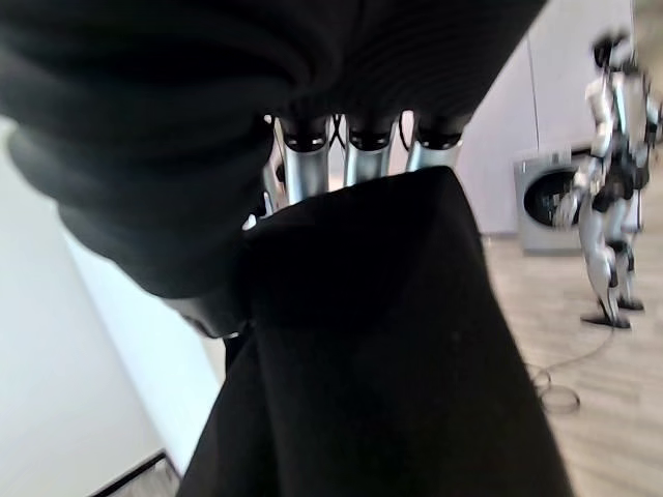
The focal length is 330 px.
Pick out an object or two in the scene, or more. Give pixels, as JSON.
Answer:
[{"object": "bunched black cloth", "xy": [383, 343]}]

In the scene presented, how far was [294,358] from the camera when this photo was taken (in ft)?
0.23

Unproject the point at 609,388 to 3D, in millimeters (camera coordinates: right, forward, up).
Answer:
(1065, 1180, -452)

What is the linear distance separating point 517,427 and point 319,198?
0.07 m

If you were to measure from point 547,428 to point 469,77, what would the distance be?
3.01 inches

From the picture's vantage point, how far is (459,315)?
0.07 meters

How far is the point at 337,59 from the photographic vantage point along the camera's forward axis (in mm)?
64

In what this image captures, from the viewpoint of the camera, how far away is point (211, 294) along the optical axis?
0.08 metres

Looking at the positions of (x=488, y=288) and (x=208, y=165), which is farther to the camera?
(x=488, y=288)

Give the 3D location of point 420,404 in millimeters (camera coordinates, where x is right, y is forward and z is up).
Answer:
(20, 64, -28)

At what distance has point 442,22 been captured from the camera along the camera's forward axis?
61mm

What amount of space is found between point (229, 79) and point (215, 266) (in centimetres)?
4.1

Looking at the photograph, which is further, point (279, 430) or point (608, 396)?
point (608, 396)

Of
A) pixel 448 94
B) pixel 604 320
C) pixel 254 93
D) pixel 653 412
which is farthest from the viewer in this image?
pixel 604 320

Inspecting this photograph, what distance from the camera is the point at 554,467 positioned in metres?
0.06

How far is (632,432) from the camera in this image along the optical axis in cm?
97.9

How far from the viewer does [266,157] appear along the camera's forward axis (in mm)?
69

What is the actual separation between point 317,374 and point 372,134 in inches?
3.28
